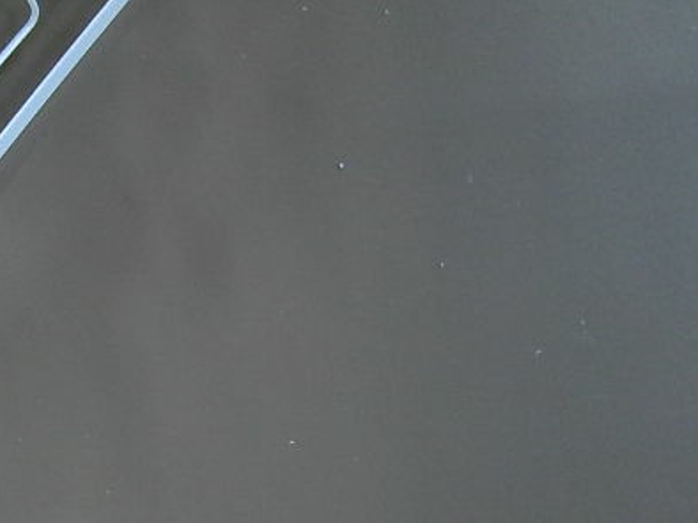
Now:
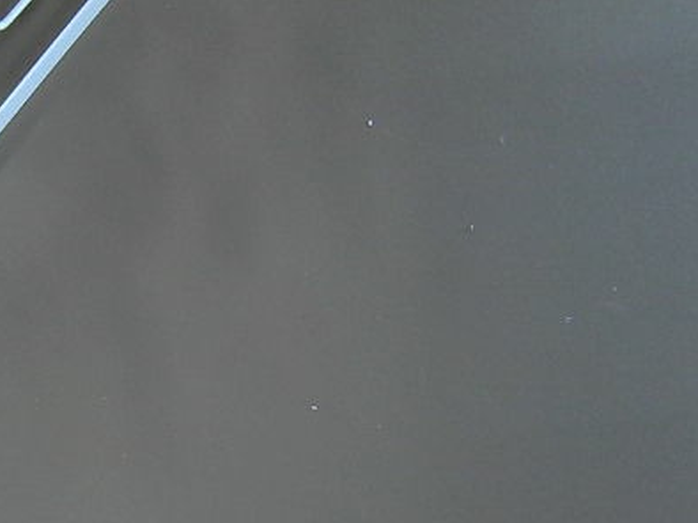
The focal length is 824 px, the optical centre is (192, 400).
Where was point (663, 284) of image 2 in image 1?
[629, 316]
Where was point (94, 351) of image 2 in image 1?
[77, 391]
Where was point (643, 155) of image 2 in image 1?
[607, 191]
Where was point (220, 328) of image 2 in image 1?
[199, 367]
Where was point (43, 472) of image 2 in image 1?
[28, 510]
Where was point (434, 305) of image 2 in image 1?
[407, 341]
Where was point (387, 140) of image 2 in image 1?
[357, 182]
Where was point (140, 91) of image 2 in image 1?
[118, 138]
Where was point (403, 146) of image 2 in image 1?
[373, 186]
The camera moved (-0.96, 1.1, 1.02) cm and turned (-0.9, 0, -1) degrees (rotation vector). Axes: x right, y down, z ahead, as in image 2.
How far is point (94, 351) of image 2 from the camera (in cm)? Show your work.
Match in image 1: (77, 391)
Lens distortion: small
With the camera's turn undone = (77, 391) rotated by (0.9, 0, 1) degrees = (77, 376)
Disparity in y = 376 - 351 = 25 px
Pixels from centre = 376 - 400 = -24 px
Depth = (focal length × move down - pixels from centre × move ahead) / disparity = (824 × 1.1 - (-24) × 1.02) / 25 = (906.4 - (-24.48)) / 25 = 930.88 / 25 = 37.2 cm
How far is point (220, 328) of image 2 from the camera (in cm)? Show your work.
Match in image 1: (199, 367)
Lens distortion: small
With the camera's turn undone = (199, 367) rotated by (0.9, 0, 1) degrees = (200, 354)
Disparity in y = 354 - 328 = 26 px
Pixels from centre = 354 - 400 = -46 px
Depth = (focal length × move down - pixels from centre × move ahead) / disparity = (824 × 1.1 - (-46) × 1.02) / 26 = (906.4 - (-46.92)) / 26 = 953.32 / 26 = 36.7 cm
